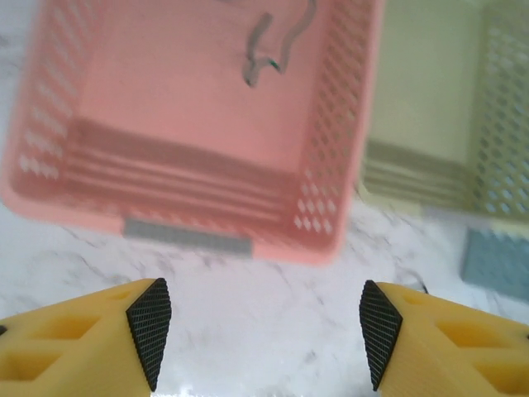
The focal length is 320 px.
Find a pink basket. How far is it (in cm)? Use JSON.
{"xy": [142, 136], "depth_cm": 26.4}
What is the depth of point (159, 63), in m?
0.269
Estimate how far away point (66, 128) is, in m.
0.234
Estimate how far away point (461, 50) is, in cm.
37.9
